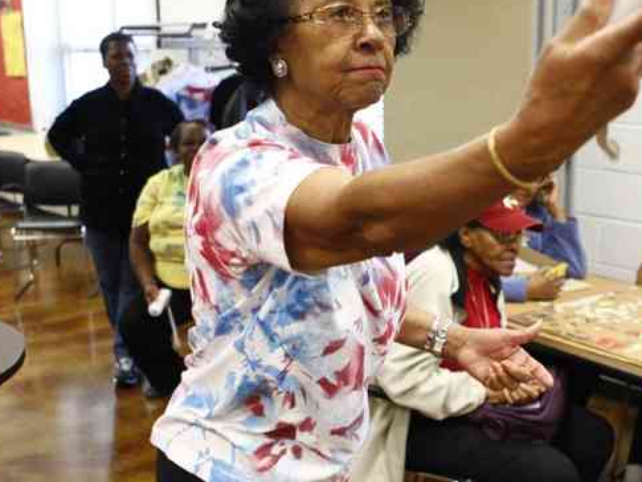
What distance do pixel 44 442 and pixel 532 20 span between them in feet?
8.85

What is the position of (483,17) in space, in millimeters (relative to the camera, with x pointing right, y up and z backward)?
(731, 998, -4233)

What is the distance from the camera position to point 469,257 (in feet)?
8.41

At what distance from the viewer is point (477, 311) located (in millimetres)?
2557

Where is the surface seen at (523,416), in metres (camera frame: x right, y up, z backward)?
(0.56, -0.48, -2.54)

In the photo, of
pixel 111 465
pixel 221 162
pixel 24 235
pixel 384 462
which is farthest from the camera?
pixel 24 235

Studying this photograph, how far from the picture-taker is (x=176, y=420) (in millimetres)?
1257

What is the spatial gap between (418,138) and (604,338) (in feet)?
7.48

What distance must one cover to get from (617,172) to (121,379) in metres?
2.52

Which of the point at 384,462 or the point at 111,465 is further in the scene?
the point at 111,465

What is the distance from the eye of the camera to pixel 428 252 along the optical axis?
7.96ft

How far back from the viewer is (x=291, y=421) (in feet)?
3.90

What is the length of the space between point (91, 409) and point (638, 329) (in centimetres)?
260

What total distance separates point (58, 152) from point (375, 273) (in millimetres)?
3683

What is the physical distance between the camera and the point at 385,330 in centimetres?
129

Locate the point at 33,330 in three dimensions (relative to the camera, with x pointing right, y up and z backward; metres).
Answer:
(-1.64, -0.52, -5.62)

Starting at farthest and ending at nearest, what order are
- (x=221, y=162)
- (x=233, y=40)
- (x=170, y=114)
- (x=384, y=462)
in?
(x=170, y=114), (x=384, y=462), (x=233, y=40), (x=221, y=162)

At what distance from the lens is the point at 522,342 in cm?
149

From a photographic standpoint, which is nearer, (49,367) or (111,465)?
(111,465)

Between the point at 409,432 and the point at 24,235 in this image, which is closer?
the point at 409,432

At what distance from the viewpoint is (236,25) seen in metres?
1.30

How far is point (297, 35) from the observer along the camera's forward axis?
1211mm

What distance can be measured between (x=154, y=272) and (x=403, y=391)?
1982mm
